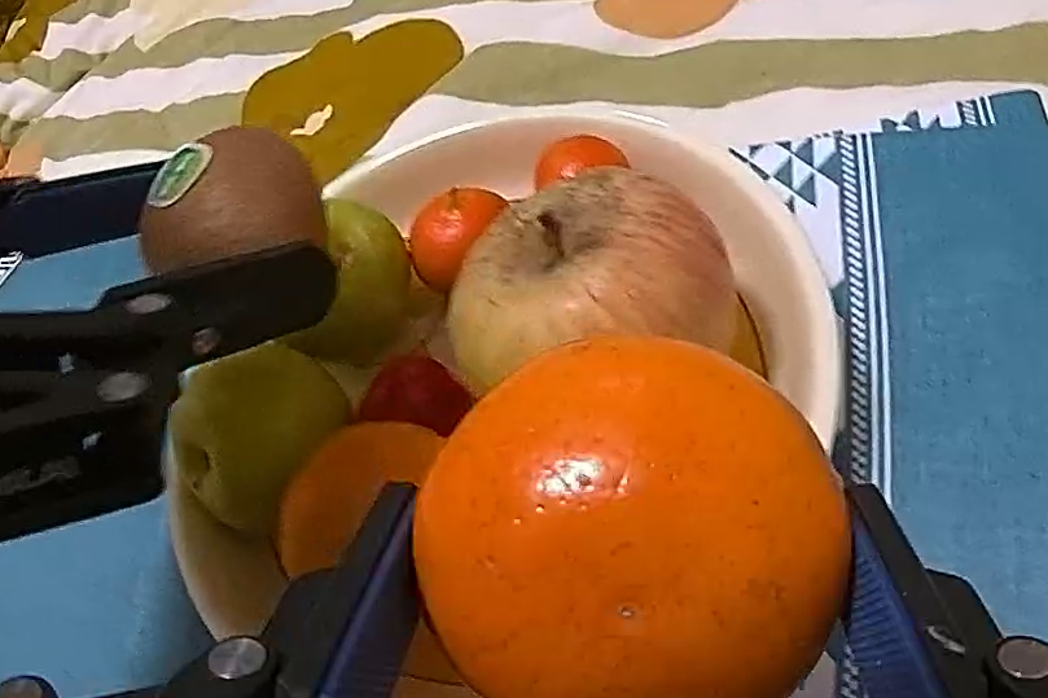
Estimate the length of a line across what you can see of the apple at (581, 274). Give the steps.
Physical size: about 6.8 cm
Edge pixels: (449, 295), (727, 252)
Size in the image = sqrt((727 - 449)^2 + (295 - 252)^2) = 281 px
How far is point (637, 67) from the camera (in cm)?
62.2
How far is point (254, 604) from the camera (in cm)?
19.2
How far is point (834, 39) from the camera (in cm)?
58.0
